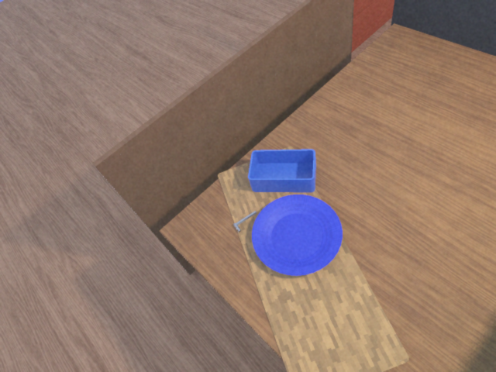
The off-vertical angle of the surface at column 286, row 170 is 90 deg.
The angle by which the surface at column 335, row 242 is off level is 24 deg.
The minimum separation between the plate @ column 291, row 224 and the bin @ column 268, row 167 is 0.021 m.
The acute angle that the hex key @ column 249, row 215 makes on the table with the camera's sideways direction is 32 deg.
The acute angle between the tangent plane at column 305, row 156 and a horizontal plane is 90 deg.
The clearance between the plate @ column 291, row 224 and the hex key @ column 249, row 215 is 0.024 m.
